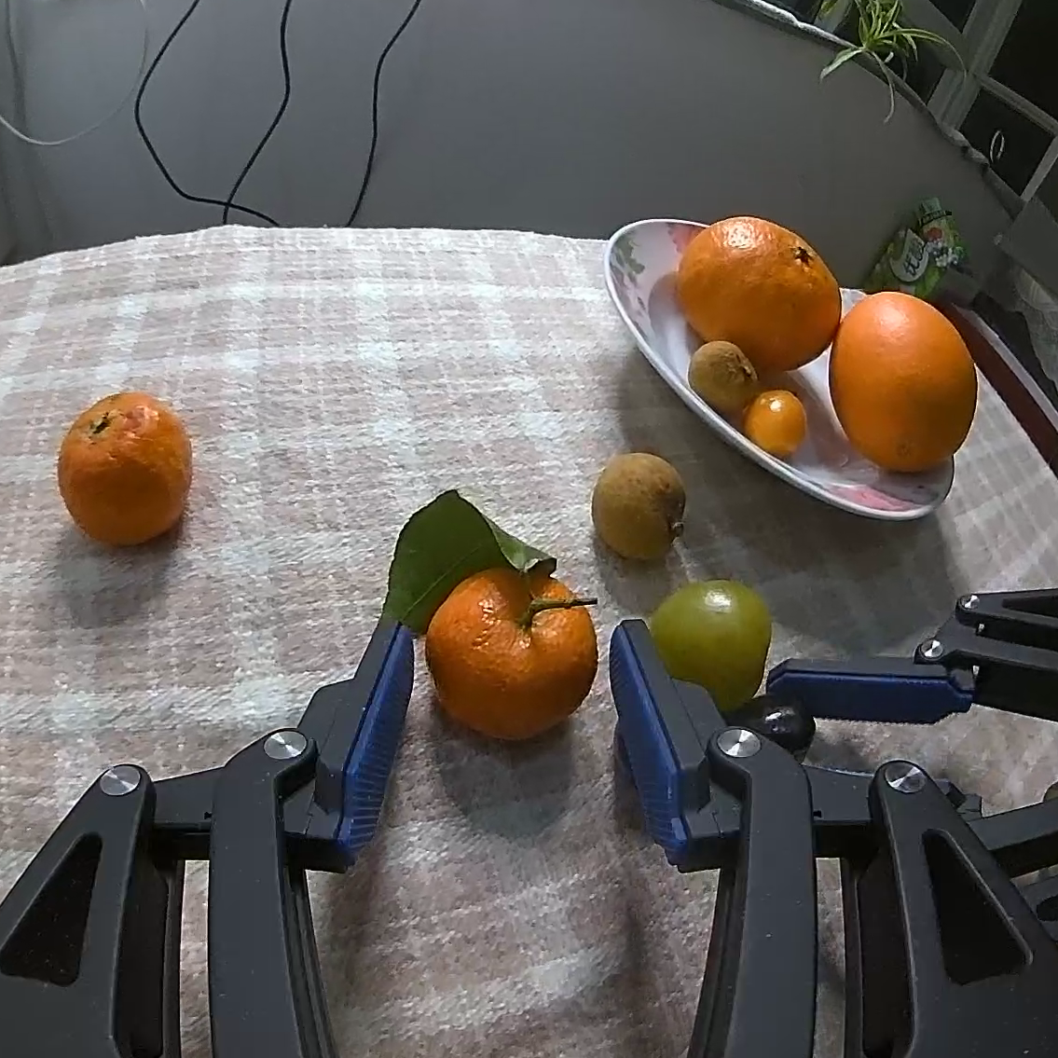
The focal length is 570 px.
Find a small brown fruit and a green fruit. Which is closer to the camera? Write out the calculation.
Small brown fruit: at (639, 493), depth ~ 15.4 cm
Green fruit: at (711, 627), depth ~ 12.8 cm
Comparison: 12.8 < 15.4
Answer: green fruit
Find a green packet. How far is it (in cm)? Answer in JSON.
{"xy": [924, 249], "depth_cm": 68.6}
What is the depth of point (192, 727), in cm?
10.8
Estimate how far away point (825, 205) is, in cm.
65.8
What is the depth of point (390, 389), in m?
0.186
